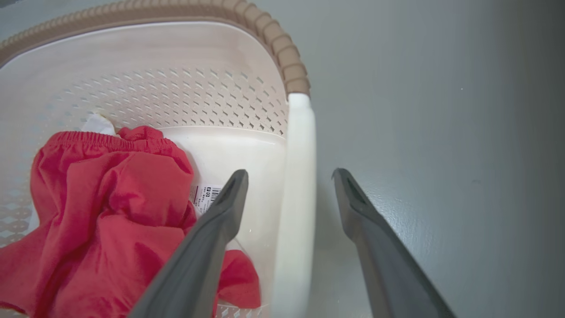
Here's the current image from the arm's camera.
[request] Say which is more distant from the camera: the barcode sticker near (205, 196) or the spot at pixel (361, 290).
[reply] barcode sticker near (205, 196)
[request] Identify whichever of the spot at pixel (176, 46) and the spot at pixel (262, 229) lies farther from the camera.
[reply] spot at pixel (262, 229)
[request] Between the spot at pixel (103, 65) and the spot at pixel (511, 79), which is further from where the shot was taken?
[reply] spot at pixel (511, 79)
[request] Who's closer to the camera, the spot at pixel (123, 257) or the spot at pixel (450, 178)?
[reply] spot at pixel (123, 257)
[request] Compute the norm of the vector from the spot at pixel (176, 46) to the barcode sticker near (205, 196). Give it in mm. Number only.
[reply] 142
